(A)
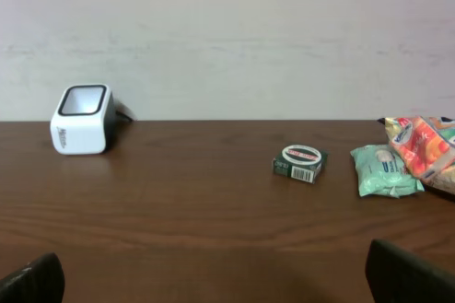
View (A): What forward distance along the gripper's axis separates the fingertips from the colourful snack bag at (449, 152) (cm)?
Roughly 25.0 cm

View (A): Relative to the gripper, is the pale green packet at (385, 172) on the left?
No

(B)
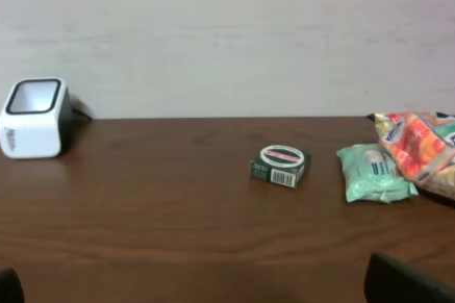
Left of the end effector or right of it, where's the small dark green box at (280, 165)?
Right

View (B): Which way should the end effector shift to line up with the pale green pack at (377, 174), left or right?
Right

